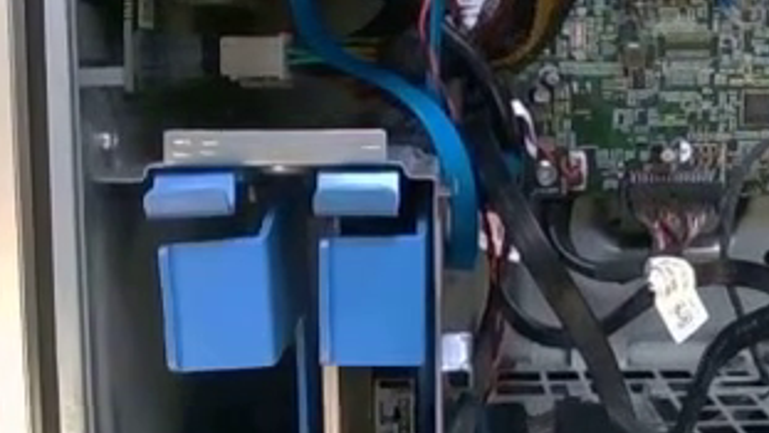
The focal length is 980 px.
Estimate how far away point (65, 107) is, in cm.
17.9
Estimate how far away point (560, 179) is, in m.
0.328
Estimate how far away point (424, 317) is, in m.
0.195
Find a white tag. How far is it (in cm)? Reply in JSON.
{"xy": [671, 278], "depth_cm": 24.6}
